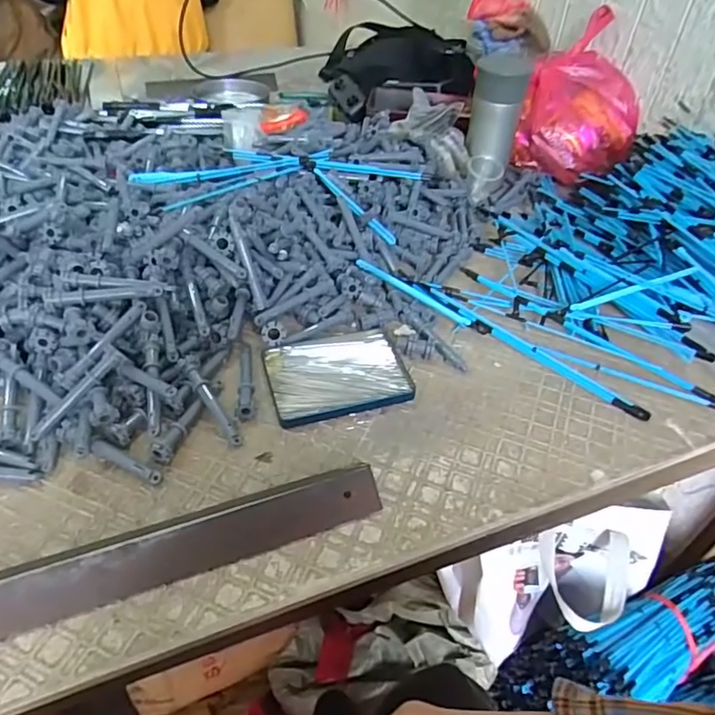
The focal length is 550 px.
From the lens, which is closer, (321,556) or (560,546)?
(321,556)

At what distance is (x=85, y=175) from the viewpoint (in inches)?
28.21

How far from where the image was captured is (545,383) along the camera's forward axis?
52.6cm

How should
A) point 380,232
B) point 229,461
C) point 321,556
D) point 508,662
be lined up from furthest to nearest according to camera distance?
point 508,662
point 380,232
point 229,461
point 321,556

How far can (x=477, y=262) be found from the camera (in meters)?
0.67

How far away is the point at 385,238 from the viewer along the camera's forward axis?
0.64 metres

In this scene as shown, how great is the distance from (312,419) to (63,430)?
202 mm

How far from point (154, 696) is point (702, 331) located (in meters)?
0.98

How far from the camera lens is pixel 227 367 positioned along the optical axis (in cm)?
52.2

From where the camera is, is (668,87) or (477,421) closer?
(477,421)

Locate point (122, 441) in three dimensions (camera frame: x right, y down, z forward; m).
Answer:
(-0.191, 0.068, 0.449)

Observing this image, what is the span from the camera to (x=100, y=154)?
2.515ft

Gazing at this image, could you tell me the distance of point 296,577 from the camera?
383 mm

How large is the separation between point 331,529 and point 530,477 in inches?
6.64

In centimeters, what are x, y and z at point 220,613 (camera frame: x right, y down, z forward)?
(-9.1, 16.9, 36.4)

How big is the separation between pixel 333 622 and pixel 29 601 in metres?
0.69

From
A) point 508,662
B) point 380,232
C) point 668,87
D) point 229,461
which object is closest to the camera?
point 229,461

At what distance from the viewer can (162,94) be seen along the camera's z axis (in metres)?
0.98

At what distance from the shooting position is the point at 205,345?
53.5 cm

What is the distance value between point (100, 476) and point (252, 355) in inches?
6.74

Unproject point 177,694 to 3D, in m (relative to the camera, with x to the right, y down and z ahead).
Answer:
(-0.300, 0.561, 0.919)

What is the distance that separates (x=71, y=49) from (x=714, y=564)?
6.813ft

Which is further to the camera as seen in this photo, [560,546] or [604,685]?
[560,546]
